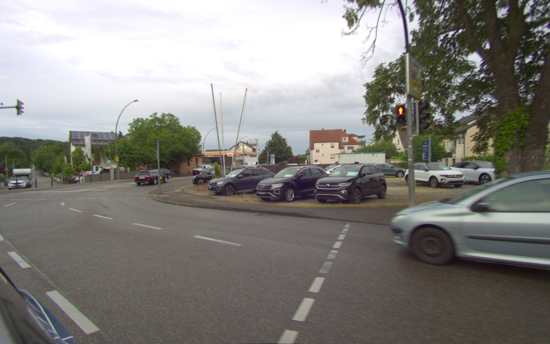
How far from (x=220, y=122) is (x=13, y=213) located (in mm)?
13328

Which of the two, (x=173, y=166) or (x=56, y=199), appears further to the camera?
(x=173, y=166)

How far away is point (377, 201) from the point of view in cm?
1196

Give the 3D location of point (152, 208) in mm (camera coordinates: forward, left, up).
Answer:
(12593, 5214, -1622)

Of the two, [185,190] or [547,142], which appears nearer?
[547,142]

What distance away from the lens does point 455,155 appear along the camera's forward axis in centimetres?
3965

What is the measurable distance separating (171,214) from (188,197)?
572 cm

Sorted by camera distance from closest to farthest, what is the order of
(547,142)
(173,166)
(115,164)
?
(547,142)
(115,164)
(173,166)

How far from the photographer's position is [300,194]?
42.3 feet

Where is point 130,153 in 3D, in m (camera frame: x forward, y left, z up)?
(42.02, 20.61, 2.55)

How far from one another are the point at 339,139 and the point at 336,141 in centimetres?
118

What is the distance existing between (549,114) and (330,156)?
70801 millimetres

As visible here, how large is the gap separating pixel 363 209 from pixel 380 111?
457 cm

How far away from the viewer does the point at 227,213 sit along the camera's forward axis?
417 inches

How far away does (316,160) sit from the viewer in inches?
3069

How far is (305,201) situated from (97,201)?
11.8 metres

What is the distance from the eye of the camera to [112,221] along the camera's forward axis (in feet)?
31.4

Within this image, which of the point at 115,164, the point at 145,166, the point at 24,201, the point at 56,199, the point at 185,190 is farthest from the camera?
the point at 145,166

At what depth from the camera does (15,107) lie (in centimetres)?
1820

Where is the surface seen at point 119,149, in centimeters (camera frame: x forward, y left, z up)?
(4116, 2171, 296)

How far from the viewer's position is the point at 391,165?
3064 cm

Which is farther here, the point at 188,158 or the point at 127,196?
the point at 188,158

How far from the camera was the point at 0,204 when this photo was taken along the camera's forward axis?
48.1 feet
